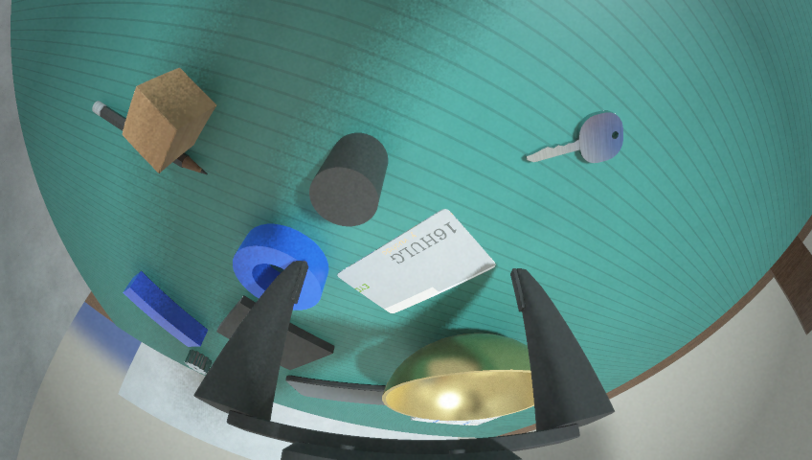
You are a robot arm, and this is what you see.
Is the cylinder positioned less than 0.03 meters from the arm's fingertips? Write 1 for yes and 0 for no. 0
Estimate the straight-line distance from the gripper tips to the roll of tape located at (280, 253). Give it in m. 0.070 meters
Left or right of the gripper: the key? Right
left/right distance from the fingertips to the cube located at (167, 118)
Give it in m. Left by 0.099 meters
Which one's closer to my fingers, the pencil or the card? The card
